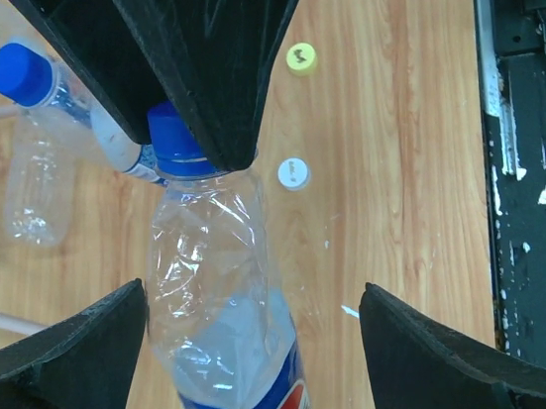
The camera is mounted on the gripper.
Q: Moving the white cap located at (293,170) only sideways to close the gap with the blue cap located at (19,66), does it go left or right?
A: left
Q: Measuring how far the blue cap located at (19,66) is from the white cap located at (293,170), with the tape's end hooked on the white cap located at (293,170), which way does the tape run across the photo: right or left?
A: left
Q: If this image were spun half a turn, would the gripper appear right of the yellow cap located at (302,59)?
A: yes
